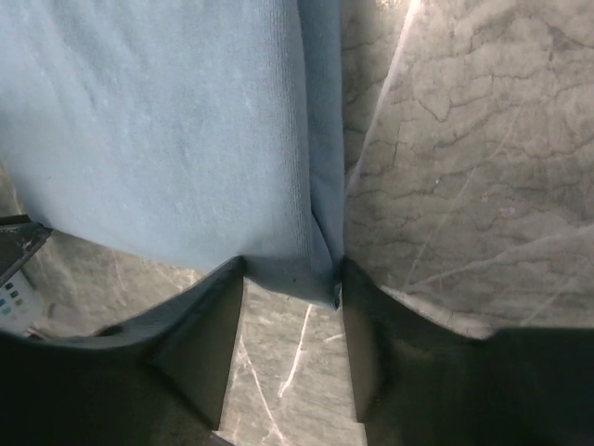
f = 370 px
Check which of pixel x=244, y=194 and pixel x=115, y=251 is farther from the camera. Answer: Pixel x=115, y=251
Measure the straight-line distance from pixel x=244, y=194 to pixel x=479, y=136. Measure in cm. Answer: 8.0 centimetres
how far away is pixel x=225, y=43 from the camera in this shot
Measure in cm. Answer: 11.0 centimetres
Find the distance between pixel x=419, y=260 and the camera. Measure in cm. Answer: 13.4 centimetres
which one closer to camera, pixel x=162, y=169 or pixel x=479, y=136? Answer: Pixel x=479, y=136
Estimate depth: pixel x=49, y=313. Measure in cm. Answer: 43.1 centimetres
